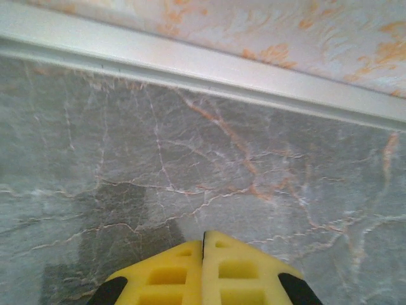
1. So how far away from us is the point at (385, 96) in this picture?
0.199 meters
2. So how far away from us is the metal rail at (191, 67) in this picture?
0.144 meters
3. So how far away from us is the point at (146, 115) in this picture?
0.123 meters
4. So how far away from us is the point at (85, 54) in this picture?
0.124 meters
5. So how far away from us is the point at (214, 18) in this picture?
0.138 meters
